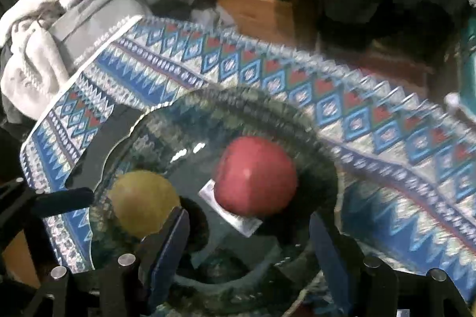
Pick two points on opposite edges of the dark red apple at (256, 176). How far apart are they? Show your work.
Actual size ≈ 5.9 cm
Endpoints: (247, 216), (266, 139)
Apparent size = sqrt((266 - 247)^2 + (216 - 139)^2) = 79 px
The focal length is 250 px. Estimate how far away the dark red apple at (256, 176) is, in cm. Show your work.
Depth = focal length * actual size / apparent size = 250 * 5.9 / 79 = 18.7 cm
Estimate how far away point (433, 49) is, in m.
0.453
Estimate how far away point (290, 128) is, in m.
0.214
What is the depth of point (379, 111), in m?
0.233
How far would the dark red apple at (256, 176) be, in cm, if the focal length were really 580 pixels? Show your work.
Depth = focal length * actual size / apparent size = 580 * 5.9 / 79 = 43.3 cm
